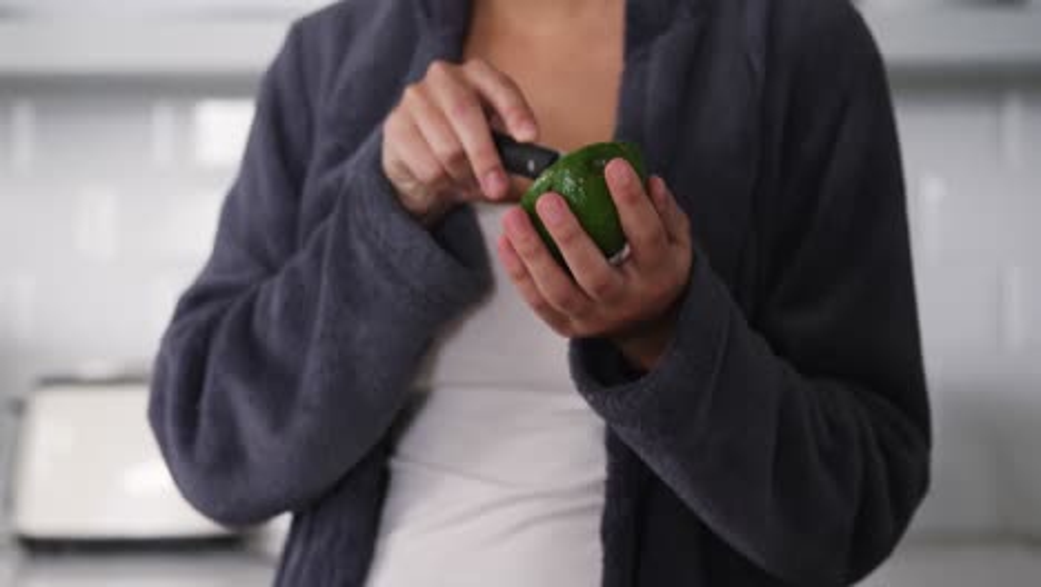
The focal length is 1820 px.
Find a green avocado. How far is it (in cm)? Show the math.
Position in the image: (586, 194)
Endpoints: (550, 250), (619, 143)
Span in the image = √((619 − 550)² + (250 − 143)²) = 127 px
Physical span ≈ 8.0 cm
Depth = focal length × physical span ÷ span in the image = 1820 × 8.0 ÷ 127 = 114.6 cm
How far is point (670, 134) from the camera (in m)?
1.402
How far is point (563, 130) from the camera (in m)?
1.448
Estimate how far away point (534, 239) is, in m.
1.112
